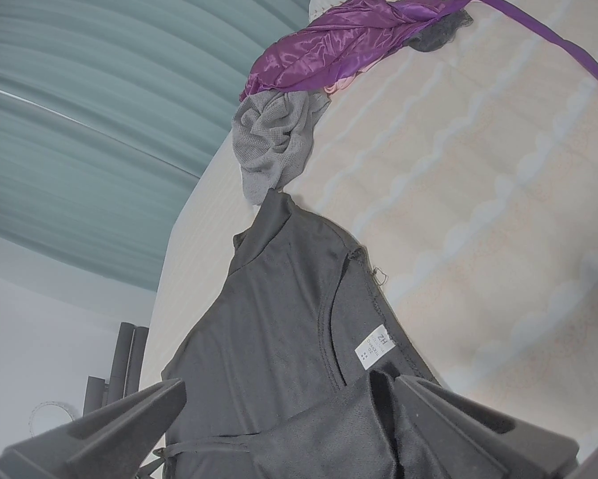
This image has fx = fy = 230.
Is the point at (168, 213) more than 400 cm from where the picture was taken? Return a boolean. false
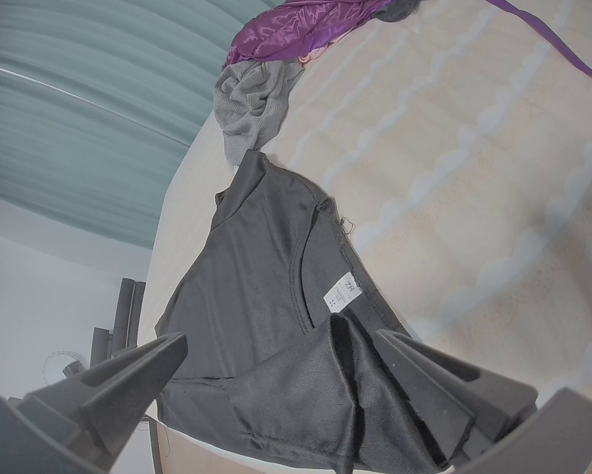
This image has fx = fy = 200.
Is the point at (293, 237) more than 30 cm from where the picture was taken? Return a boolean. false
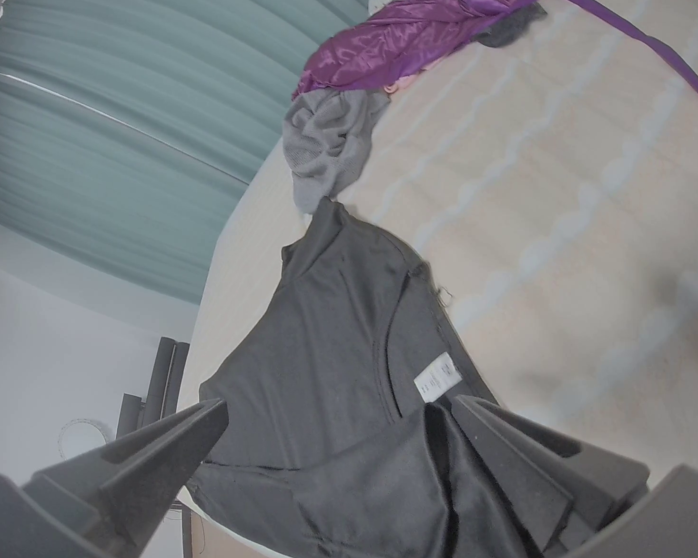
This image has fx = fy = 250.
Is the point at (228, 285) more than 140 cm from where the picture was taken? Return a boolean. false
